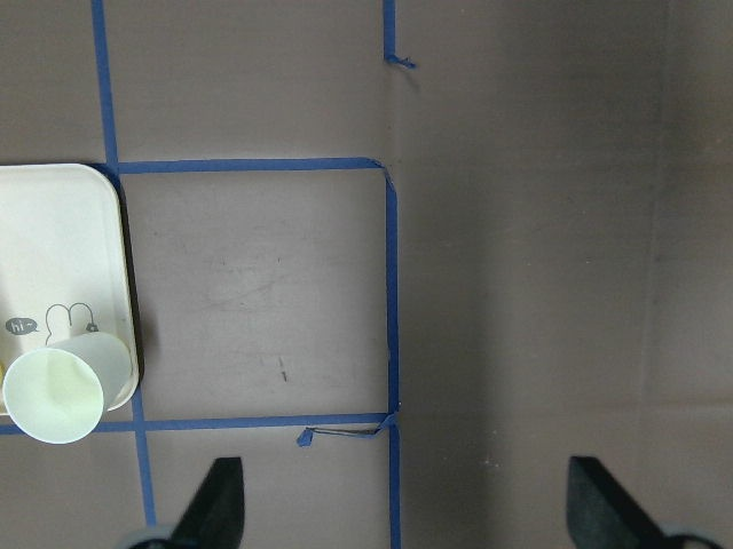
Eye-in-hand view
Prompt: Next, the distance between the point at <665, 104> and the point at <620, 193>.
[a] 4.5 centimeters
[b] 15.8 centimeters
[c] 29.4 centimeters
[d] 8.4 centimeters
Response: d

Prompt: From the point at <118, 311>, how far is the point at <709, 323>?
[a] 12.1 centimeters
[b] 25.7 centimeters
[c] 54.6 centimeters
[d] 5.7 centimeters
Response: c

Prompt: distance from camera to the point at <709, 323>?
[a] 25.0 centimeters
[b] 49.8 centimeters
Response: b

